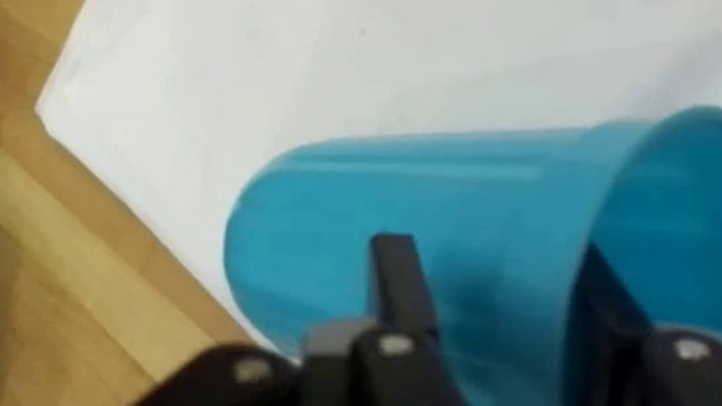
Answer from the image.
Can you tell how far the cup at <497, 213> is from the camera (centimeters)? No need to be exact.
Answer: 18 cm
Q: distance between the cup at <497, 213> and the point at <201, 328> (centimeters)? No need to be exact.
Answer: 18 cm
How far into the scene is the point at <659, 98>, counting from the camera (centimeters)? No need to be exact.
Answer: 24 cm
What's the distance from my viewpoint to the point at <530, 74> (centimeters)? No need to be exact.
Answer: 26 cm
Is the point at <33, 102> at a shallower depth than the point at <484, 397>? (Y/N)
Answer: N
